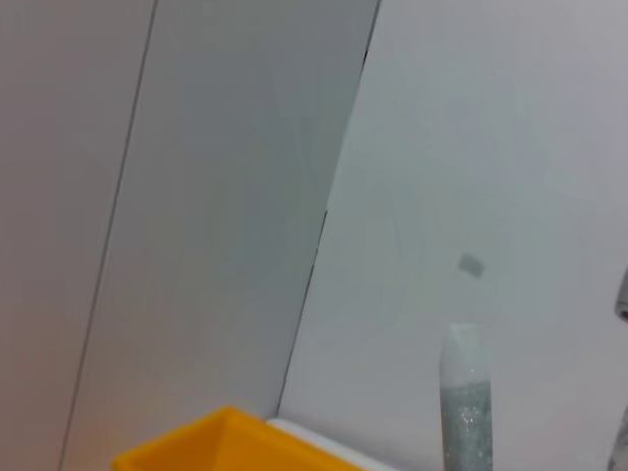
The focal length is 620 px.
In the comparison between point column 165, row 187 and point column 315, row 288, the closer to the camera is point column 165, row 187.
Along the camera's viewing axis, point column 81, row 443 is 0.49 m out.
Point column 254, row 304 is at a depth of 0.70 m.
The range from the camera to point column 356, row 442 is 0.82 m.
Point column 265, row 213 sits 0.66 m from the camera.
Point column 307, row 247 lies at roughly 0.79 m from the camera.
